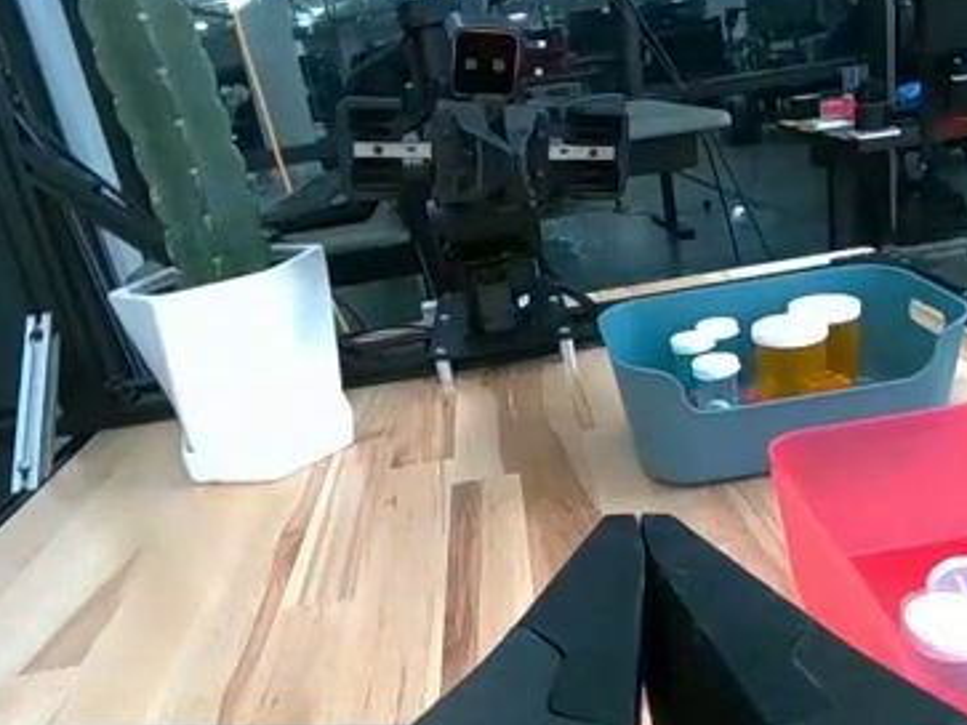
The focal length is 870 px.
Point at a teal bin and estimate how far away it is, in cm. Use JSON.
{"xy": [699, 449], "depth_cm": 48.8}
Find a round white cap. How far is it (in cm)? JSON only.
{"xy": [781, 331], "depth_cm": 52.8}
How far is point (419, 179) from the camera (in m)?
0.554
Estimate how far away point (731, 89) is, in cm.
346.8
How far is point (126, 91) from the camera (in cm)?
55.0
